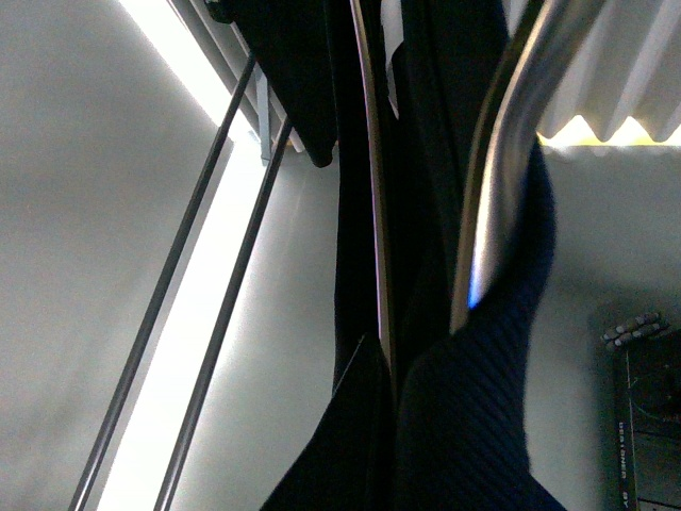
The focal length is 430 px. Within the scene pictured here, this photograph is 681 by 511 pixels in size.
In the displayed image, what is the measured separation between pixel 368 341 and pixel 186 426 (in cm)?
75.0

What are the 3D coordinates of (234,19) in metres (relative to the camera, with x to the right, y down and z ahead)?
(-0.187, -0.428, 0.744)

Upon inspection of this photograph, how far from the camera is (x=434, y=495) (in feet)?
0.208

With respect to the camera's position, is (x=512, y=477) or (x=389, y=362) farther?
(x=389, y=362)

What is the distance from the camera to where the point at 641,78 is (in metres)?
1.114

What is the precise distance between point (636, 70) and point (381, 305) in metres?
1.330

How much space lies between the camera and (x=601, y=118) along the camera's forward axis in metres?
1.273

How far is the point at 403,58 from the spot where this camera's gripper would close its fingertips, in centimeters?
7.8

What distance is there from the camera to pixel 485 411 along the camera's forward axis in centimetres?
6.9

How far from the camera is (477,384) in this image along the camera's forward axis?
71 mm

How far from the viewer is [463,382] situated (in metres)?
0.071

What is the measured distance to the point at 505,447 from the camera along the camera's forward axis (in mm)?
65

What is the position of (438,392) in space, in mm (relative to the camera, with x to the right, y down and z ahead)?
(17, 22, 72)

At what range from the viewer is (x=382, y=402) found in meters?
0.078

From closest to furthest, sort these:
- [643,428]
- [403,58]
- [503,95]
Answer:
[503,95] → [403,58] → [643,428]

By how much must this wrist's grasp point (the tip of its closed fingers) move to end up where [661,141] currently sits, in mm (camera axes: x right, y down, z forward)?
(964, -388, 1172)

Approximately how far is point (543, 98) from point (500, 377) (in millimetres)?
52

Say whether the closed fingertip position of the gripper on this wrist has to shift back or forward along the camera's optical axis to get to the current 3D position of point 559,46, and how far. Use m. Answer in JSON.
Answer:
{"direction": "back", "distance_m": 0.026}

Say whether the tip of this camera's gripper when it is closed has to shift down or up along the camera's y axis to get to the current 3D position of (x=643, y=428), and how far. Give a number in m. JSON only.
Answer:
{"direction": "down", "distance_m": 0.353}

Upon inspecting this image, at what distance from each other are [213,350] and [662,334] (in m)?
1.058

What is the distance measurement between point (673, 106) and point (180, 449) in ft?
4.787

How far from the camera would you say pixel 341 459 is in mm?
61

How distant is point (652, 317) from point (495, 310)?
117.5 cm

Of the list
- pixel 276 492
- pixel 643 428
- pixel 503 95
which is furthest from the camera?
pixel 643 428

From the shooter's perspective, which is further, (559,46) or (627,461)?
(627,461)

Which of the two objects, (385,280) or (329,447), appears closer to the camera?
(329,447)

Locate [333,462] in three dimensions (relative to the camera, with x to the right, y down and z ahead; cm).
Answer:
(-0.1, 2.9, 6.1)
